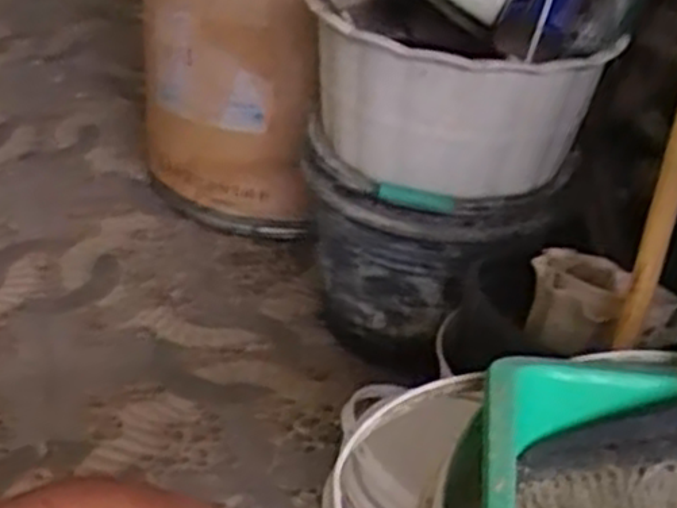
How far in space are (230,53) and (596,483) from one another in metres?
0.825

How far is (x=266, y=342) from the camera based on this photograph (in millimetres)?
1164

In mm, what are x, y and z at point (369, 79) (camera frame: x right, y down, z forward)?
(29, -164, 909)

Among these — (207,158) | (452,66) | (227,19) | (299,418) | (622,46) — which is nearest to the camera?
(452,66)

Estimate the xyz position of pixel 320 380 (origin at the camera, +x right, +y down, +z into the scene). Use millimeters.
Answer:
(-20, 144, 1098)

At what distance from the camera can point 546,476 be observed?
515 millimetres

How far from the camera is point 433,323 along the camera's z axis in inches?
40.89

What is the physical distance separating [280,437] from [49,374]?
0.288 metres

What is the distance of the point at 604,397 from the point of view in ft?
1.778

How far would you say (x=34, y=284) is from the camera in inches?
47.86

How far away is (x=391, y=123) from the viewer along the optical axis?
926 mm

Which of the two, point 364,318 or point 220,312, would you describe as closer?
point 364,318

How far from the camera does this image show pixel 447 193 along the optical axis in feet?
3.137

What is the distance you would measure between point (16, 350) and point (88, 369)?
8.7cm

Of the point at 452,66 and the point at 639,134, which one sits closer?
the point at 452,66

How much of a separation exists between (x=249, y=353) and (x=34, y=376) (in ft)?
0.799

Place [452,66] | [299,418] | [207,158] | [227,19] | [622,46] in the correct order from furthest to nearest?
[207,158]
[227,19]
[299,418]
[622,46]
[452,66]

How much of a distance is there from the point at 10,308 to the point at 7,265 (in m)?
0.097

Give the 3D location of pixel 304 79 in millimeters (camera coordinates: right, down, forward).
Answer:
(-39, -201, 1112)

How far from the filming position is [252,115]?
1.230 meters

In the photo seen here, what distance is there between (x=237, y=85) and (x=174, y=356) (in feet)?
1.154

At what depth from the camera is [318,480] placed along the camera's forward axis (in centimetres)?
95.8
